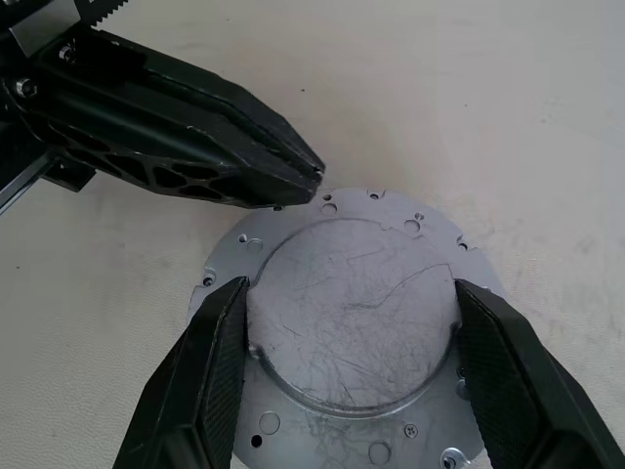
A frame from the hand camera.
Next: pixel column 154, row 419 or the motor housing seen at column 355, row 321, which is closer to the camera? Pixel column 154, row 419.
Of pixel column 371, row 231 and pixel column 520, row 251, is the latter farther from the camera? Yes.
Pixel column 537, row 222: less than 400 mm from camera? Yes.
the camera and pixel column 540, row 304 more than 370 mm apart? No.
